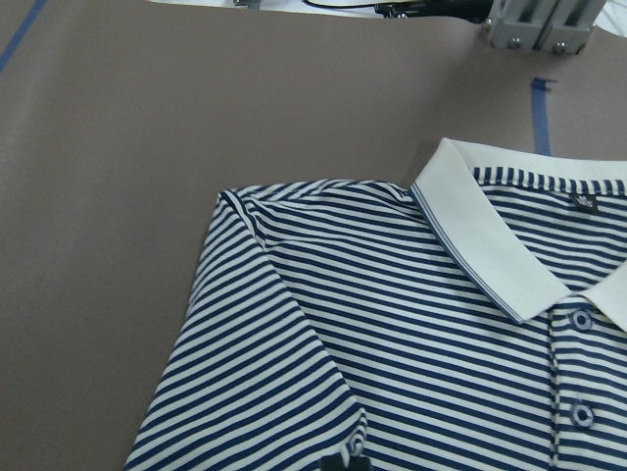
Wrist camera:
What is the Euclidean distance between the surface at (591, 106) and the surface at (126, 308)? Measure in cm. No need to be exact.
33

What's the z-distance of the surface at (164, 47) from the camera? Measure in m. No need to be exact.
0.35

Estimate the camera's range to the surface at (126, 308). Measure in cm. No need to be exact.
25

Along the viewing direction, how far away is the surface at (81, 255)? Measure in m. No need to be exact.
0.27

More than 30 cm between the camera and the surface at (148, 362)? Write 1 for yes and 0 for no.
0

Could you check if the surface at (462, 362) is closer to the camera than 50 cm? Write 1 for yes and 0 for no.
1

